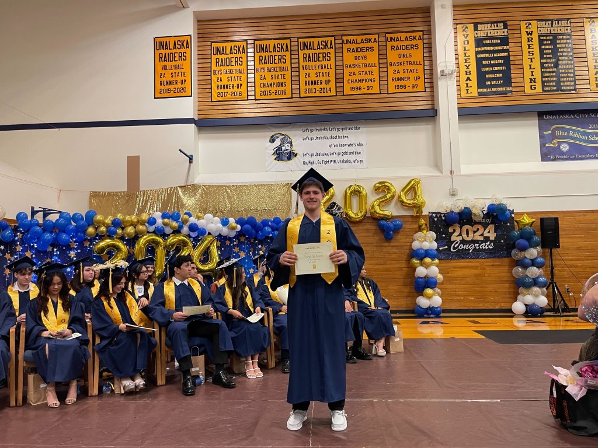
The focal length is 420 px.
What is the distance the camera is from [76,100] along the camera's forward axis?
10805mm

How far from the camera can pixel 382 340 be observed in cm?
575

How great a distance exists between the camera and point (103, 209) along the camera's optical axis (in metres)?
9.95

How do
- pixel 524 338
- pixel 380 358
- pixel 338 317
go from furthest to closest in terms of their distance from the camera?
pixel 524 338 > pixel 380 358 > pixel 338 317

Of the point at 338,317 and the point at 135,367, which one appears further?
the point at 135,367

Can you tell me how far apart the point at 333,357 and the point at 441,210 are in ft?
25.1

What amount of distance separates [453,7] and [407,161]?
4.35m

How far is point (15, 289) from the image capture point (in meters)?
4.63

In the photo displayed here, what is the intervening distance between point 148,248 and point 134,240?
0.59 m

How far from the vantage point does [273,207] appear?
376 inches

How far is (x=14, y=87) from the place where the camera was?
433 inches

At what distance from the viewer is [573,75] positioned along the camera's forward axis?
10625mm

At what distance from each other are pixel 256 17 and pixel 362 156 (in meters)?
4.71

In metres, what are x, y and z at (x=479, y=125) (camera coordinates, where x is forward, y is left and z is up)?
(10.77, -4.66, 2.56)

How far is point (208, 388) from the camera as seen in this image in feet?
14.1

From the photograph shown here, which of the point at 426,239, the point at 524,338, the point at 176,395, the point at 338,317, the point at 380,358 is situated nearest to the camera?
the point at 338,317

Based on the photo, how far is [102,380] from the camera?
4.74m

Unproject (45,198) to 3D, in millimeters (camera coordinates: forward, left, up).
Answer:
(10008, 6098, 610)

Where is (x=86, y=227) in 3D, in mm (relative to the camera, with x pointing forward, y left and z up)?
(8422, 4305, -65)

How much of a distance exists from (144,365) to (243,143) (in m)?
7.53

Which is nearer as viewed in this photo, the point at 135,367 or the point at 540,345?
the point at 135,367

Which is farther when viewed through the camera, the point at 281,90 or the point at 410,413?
the point at 281,90

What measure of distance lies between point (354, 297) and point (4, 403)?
419 cm
